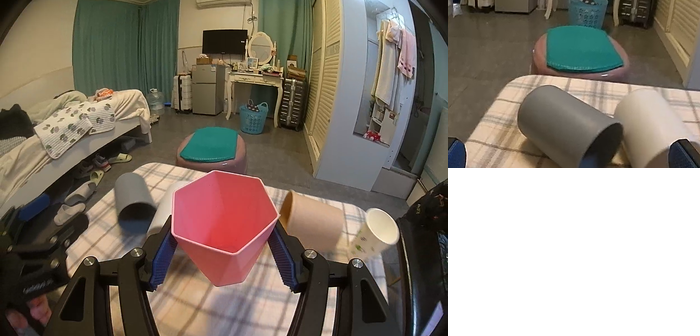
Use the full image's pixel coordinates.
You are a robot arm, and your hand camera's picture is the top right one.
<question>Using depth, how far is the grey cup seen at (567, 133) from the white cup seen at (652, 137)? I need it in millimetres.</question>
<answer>about 78 millimetres</answer>
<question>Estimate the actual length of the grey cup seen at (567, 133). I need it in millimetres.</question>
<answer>about 116 millimetres</answer>
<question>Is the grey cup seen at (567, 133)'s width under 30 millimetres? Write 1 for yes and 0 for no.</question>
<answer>0</answer>
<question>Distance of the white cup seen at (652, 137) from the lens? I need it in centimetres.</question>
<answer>about 22 centimetres</answer>
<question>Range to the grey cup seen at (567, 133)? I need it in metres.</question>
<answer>about 0.22 metres</answer>
